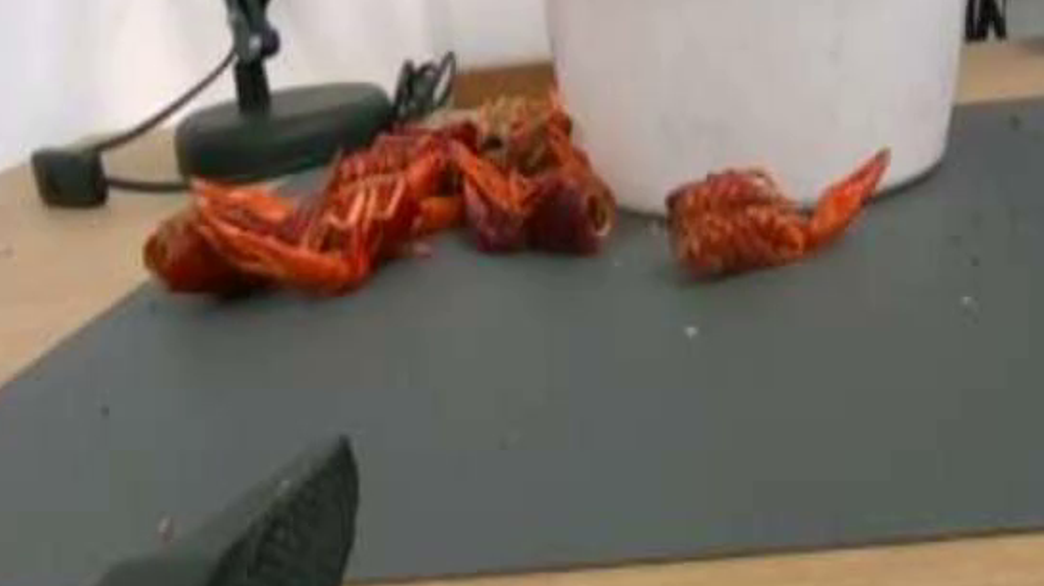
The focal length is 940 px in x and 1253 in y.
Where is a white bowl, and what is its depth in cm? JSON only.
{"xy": [767, 54], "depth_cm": 36.9}
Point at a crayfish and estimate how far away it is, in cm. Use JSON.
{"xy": [376, 211], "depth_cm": 38.9}
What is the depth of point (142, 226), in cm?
50.8
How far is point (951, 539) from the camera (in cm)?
20.2
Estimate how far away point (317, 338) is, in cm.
33.4
